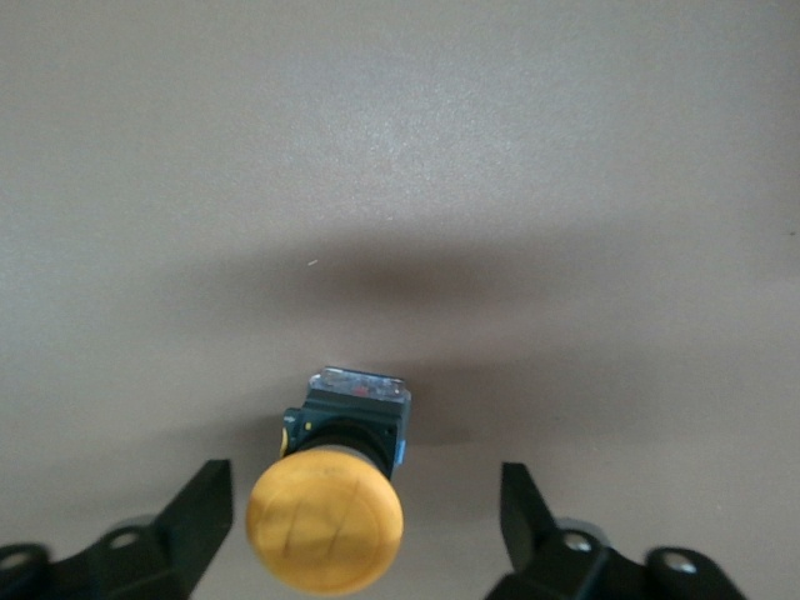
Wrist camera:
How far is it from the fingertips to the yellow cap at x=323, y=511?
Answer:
5.2 centimeters
